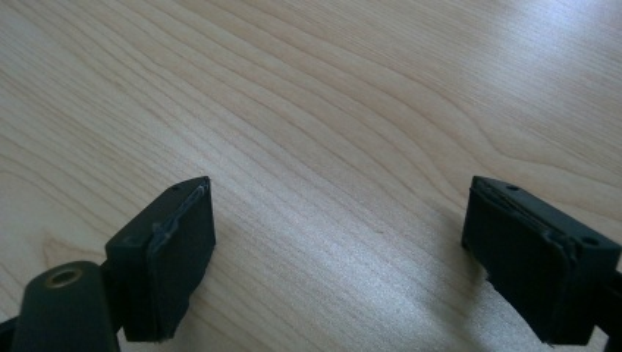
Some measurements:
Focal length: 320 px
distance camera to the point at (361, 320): 9 centimetres
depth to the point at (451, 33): 15 centimetres
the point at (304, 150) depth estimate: 12 centimetres
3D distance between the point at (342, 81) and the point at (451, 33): 6 centimetres
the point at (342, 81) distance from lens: 14 centimetres
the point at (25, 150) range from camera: 12 centimetres
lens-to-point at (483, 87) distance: 13 centimetres
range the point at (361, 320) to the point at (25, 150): 14 centimetres
